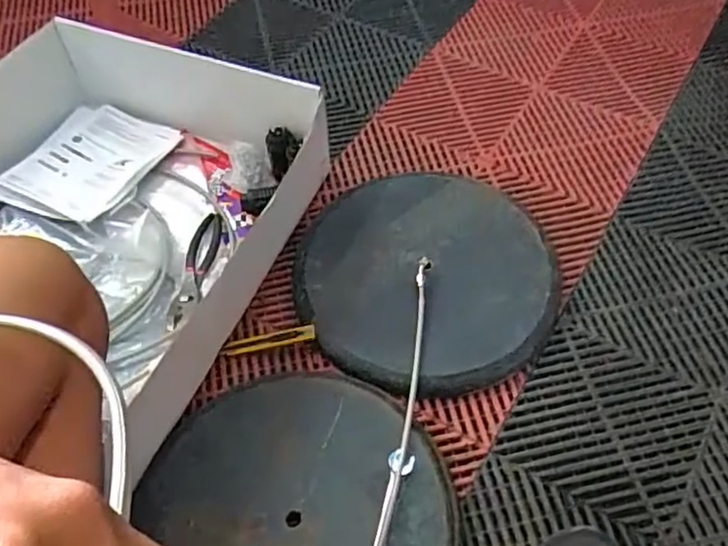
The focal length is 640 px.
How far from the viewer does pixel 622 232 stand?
883 millimetres

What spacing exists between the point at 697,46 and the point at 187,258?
0.92 m

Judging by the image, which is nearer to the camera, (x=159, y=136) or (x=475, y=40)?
(x=159, y=136)

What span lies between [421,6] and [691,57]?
50.3 cm

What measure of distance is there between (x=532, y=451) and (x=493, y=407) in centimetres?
6.4

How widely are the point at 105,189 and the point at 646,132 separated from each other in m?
0.81

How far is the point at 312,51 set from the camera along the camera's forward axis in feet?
3.82

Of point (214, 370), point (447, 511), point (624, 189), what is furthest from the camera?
point (624, 189)

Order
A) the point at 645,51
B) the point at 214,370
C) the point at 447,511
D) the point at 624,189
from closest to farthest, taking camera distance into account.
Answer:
1. the point at 447,511
2. the point at 214,370
3. the point at 624,189
4. the point at 645,51

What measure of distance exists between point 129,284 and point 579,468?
0.58 meters

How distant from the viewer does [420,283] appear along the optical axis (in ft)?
2.60

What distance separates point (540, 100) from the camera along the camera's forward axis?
3.413 feet

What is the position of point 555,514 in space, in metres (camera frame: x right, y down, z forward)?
(0.202, 0.254, 0.677)

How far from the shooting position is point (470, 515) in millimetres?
676

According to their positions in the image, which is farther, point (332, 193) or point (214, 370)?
point (332, 193)

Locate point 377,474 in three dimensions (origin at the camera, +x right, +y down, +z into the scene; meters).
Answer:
(0.014, 0.210, 0.671)

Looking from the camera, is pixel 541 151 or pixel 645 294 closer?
pixel 645 294

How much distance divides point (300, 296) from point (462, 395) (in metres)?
0.23

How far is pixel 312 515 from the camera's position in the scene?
0.66 meters

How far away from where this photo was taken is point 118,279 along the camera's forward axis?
817mm

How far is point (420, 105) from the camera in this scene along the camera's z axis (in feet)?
3.42

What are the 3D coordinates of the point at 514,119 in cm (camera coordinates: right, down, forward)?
(23.6, -24.1, 100.9)

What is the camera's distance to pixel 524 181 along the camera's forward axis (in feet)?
3.10
